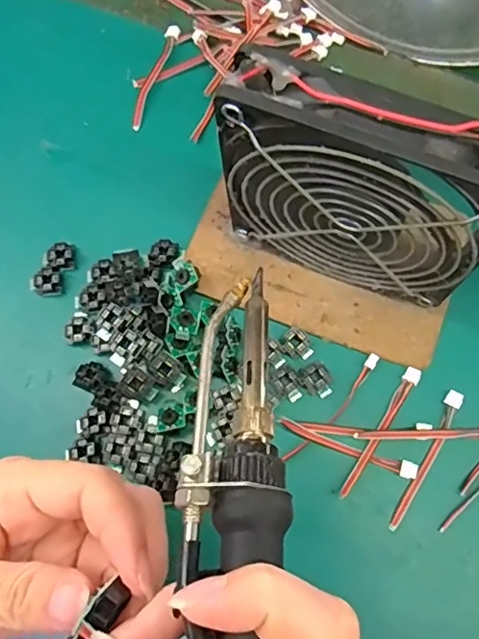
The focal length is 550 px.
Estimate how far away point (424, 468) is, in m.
0.27
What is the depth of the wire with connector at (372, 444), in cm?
27.8
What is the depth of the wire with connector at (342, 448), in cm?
27.5
